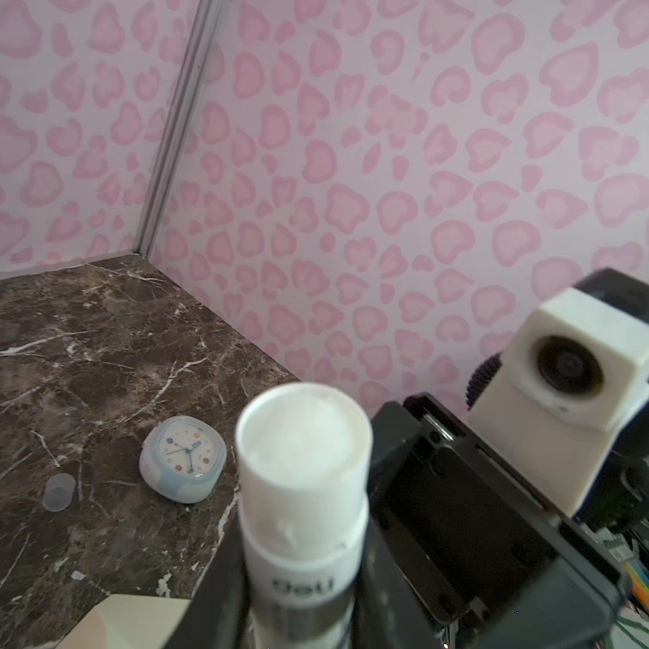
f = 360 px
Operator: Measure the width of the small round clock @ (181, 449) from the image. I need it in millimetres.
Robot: 98 millimetres
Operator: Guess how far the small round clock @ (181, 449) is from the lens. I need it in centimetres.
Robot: 45.7 centimetres
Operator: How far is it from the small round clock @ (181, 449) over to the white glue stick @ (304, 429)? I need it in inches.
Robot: 17.3 inches
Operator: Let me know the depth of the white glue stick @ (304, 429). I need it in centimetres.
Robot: 6.4 centimetres
